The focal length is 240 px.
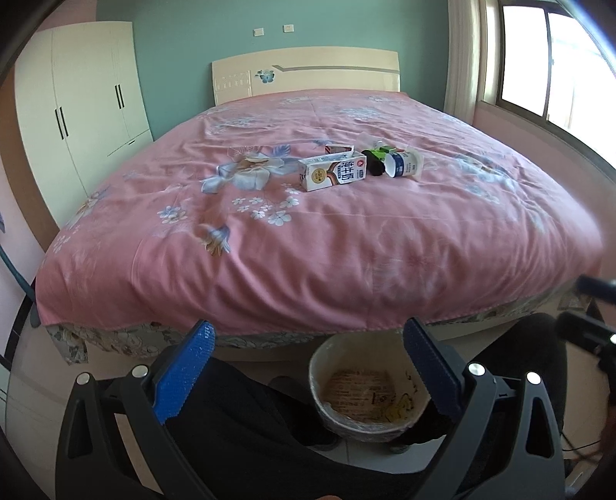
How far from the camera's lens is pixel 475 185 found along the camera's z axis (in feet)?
1.30

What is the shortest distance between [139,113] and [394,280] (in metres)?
2.81

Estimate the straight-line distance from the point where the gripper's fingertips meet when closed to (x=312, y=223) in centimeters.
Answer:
21.1

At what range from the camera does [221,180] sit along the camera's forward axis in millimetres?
465

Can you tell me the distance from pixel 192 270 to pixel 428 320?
0.38 metres

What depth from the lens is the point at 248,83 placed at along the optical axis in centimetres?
171.4

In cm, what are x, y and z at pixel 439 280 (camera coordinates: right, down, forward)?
(19.2, 3.7, 31.4)

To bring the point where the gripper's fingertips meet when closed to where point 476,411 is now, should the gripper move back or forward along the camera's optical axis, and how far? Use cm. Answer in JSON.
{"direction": "back", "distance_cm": 8.6}

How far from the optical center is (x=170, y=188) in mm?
473

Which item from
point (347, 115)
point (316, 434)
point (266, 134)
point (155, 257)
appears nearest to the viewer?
point (155, 257)

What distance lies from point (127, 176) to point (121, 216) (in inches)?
13.20

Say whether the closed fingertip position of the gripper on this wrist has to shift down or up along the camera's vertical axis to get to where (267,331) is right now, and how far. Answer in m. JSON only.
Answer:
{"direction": "down", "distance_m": 0.084}

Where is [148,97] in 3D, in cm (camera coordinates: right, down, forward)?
(-175.5, -171.2, 165.8)

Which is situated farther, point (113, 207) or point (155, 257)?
point (113, 207)

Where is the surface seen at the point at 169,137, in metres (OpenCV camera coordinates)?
(-0.727, -0.610, 0.947)

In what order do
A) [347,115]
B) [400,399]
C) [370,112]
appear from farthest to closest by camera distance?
[370,112] → [347,115] → [400,399]

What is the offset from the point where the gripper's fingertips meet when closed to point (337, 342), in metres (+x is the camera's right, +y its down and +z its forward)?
(0.060, 0.155, 0.361)

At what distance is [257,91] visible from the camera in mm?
1781

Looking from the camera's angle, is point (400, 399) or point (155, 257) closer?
point (155, 257)

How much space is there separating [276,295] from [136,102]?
2.73 meters

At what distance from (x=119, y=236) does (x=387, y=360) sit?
26.85 inches

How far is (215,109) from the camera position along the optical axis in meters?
1.55

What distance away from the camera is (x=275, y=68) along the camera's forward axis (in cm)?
163.9

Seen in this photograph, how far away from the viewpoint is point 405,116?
3.037ft

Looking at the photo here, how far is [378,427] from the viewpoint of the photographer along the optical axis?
0.32 meters

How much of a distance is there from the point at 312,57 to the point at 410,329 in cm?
235.9

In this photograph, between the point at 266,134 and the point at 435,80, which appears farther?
the point at 435,80
